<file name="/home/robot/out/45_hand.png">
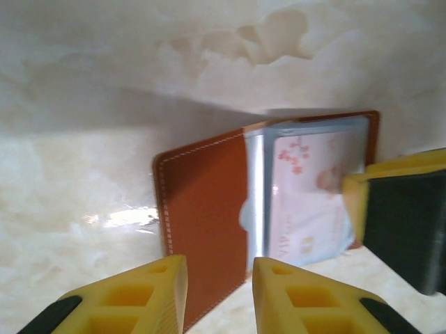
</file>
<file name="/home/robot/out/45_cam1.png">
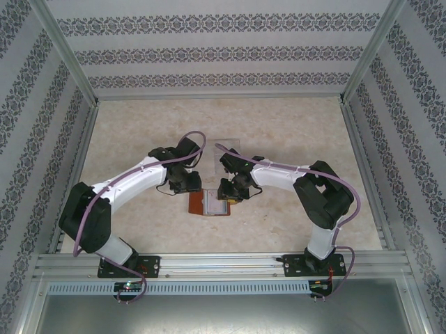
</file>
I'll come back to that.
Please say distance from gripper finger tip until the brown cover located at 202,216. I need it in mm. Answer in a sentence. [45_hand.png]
The distance from the fingertips to the brown cover located at 202,216 is 72 millimetres.
